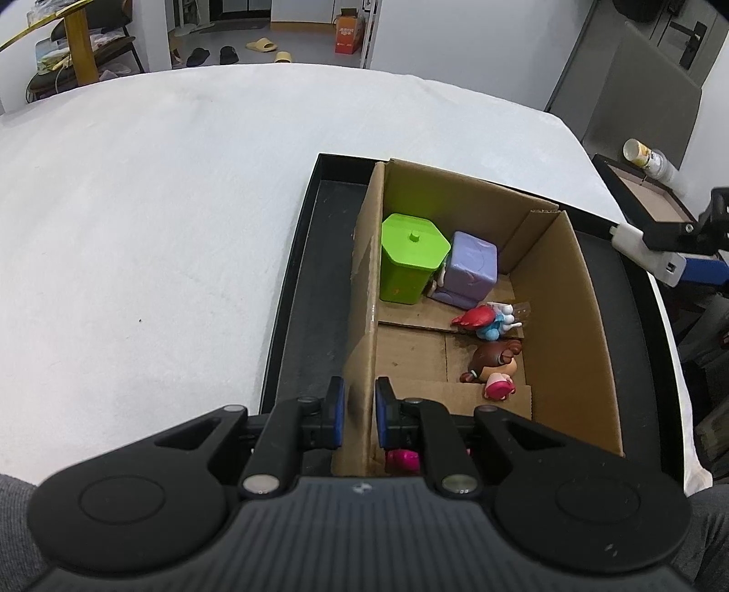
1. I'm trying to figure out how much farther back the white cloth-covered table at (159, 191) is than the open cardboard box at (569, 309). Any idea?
about 10.0 cm
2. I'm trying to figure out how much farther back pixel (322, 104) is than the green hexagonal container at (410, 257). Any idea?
about 20.6 cm
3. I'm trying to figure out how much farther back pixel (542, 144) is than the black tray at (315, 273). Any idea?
about 19.1 cm
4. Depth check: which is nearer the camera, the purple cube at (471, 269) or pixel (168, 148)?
the purple cube at (471, 269)
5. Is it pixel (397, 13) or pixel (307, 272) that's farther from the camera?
pixel (397, 13)
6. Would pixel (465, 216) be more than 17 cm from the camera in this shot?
yes
